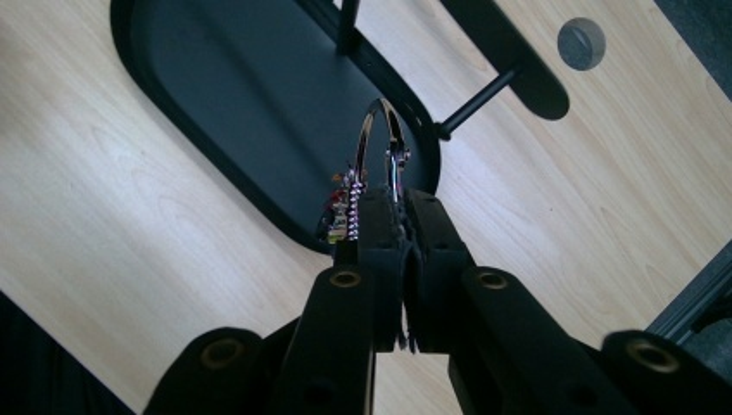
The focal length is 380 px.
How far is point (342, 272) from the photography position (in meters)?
0.076

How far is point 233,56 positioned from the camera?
1.028ft

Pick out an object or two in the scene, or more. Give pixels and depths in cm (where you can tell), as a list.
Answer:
- round grey plug [580,44]: 35.5 cm
- ring [372,130]
- rack peg [475,104]: 14.3 cm

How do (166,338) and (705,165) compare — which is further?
(705,165)

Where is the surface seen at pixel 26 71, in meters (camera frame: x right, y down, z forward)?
(-0.270, -0.108, 0.297)

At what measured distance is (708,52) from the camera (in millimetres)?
1027

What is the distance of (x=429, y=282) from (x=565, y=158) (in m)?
0.329

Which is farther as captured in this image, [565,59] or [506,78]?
[565,59]

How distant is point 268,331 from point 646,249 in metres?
0.367

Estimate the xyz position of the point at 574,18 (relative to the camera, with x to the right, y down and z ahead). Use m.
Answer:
(0.196, -0.178, 0.351)

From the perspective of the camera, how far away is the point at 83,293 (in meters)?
0.307

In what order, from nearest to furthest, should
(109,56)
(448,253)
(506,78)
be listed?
(448,253) < (506,78) < (109,56)

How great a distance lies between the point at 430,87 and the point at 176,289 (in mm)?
281

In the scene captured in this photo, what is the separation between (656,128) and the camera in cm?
36.2

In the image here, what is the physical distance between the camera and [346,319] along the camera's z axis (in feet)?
0.204

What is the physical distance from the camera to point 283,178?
1.051 ft

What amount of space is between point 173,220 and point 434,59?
265 millimetres

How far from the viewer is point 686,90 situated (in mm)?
364
